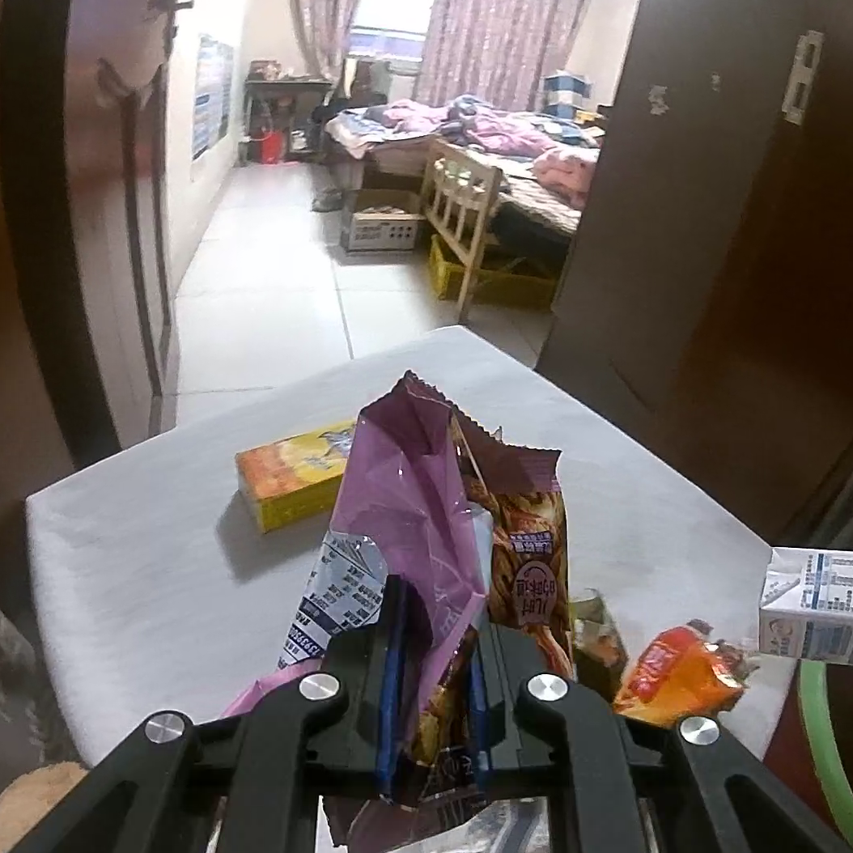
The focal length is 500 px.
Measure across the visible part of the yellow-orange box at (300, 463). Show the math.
Real span: about 6.1 cm
Opposite edges: (292, 436), (315, 514)
Span in the image = sqrt((315 - 292)^2 + (514 - 436)^2) = 81 px
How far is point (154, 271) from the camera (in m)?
0.846
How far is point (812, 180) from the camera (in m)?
0.338
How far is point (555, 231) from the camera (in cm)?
132.9
